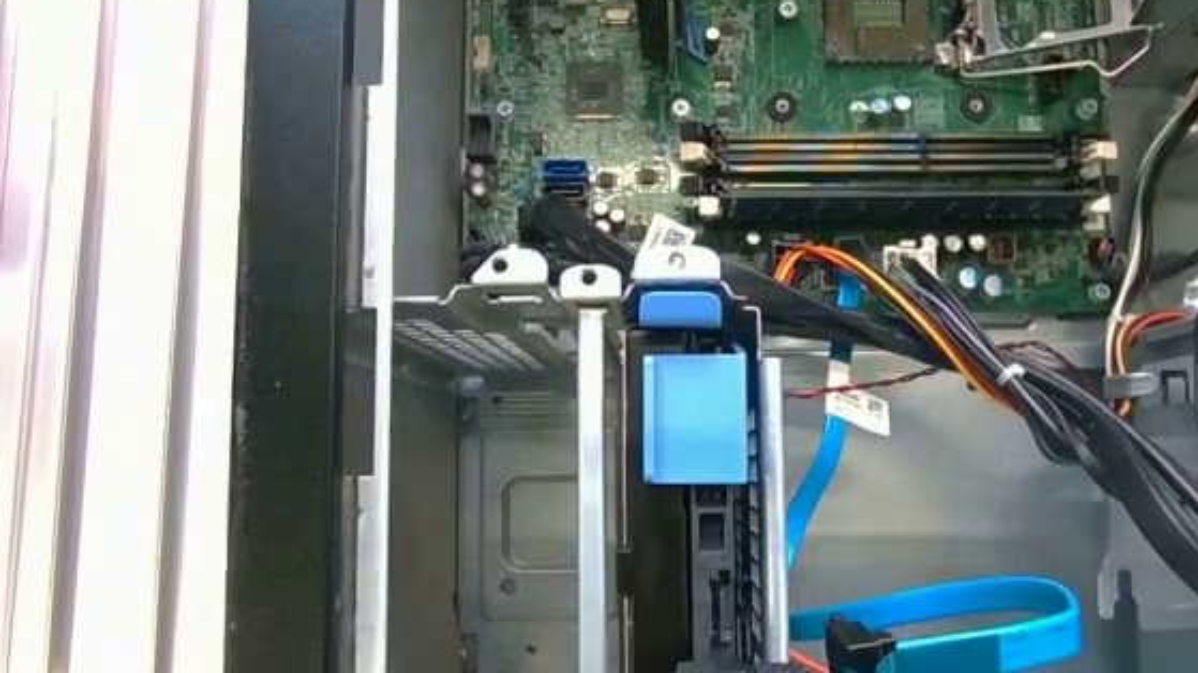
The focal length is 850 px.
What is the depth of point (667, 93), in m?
0.328
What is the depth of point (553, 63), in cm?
32.7
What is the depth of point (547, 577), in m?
0.322
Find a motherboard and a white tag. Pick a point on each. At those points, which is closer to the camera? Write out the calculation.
Motherboard: pixel (712, 31), depth ≈ 31.8 cm
White tag: pixel (860, 408), depth ≈ 27.1 cm
Compare the depths: 27.1 < 31.8
Closer: white tag
